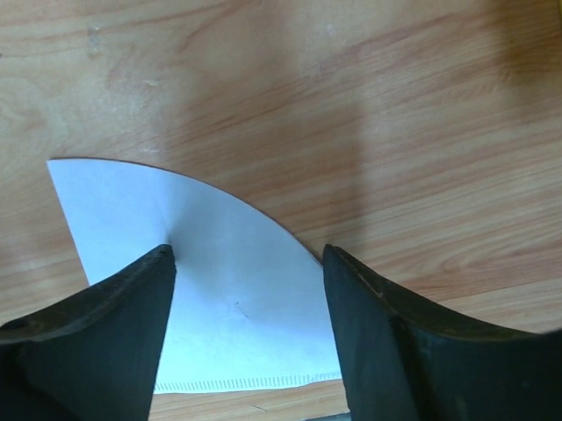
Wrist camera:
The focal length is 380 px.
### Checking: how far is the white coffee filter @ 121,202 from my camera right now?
around 0.143 m

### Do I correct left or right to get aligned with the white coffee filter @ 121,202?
left

